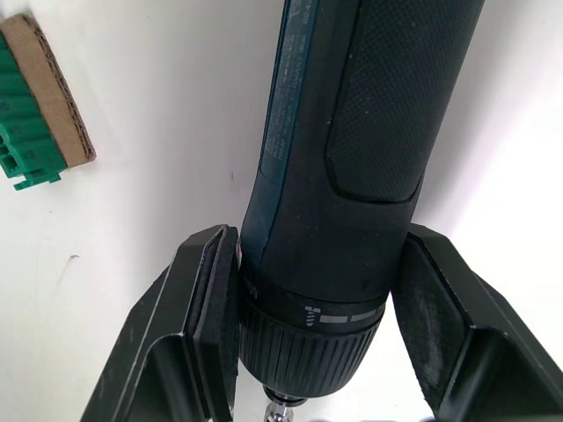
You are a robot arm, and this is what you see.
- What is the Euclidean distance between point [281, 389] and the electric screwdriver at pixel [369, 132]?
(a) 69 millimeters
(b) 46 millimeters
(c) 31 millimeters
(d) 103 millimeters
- a
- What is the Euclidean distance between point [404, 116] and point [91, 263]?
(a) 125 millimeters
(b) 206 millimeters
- a
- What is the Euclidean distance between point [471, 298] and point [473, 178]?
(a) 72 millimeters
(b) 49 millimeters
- b
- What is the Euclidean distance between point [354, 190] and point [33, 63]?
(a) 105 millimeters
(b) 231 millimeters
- a
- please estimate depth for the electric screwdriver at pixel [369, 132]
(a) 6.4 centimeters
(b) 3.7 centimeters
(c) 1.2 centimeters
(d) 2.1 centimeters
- a
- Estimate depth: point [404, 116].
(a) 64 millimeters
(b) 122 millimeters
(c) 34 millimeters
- a
